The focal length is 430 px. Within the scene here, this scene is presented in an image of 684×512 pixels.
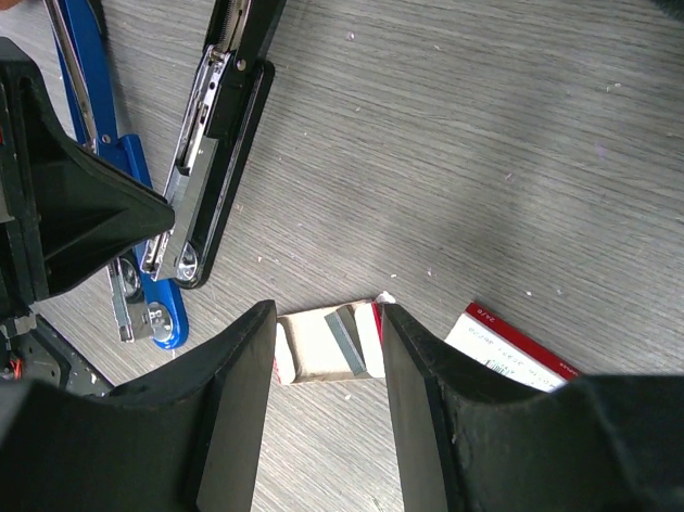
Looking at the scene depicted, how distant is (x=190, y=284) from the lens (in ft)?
0.92

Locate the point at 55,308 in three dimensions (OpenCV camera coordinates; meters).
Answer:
(-0.262, 0.048, 0.381)

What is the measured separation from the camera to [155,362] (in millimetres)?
318

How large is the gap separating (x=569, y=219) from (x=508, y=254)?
0.03 m

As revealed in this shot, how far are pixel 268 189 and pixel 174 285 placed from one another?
103 mm

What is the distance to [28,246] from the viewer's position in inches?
6.05

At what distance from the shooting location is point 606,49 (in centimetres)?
16.2

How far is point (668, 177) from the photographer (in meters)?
0.16

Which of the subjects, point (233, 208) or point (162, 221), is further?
point (233, 208)

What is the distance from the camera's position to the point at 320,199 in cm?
23.0

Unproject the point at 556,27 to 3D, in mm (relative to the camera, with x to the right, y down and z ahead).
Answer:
(84, -90, 169)

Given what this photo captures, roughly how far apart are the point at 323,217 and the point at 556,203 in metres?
0.11

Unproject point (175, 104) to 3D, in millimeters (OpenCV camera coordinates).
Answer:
(-109, -99, 275)

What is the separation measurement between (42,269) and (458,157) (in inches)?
7.09

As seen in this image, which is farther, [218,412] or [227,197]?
[227,197]

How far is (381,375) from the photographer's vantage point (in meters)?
0.21

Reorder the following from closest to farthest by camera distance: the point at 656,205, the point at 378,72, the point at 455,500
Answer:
the point at 455,500, the point at 656,205, the point at 378,72

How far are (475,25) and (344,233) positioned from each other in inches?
4.39

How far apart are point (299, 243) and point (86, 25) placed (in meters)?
0.21

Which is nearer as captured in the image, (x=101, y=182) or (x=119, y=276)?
(x=101, y=182)

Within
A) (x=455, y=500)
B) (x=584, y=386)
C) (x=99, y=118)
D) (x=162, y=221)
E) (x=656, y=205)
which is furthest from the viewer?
(x=99, y=118)

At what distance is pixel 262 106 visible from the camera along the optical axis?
0.785ft

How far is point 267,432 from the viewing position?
270 mm
